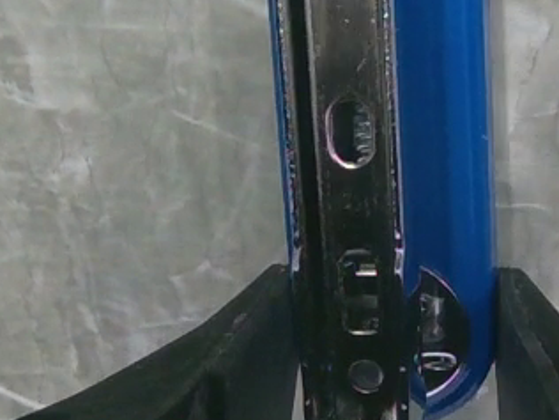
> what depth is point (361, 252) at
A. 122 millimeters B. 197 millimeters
A
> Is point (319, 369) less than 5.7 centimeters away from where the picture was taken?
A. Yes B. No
B
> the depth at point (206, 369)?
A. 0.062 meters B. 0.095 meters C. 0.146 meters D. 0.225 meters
B
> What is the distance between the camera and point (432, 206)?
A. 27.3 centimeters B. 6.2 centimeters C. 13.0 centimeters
C
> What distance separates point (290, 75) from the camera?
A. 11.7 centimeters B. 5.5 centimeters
A
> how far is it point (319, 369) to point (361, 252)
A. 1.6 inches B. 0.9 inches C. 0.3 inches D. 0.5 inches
B
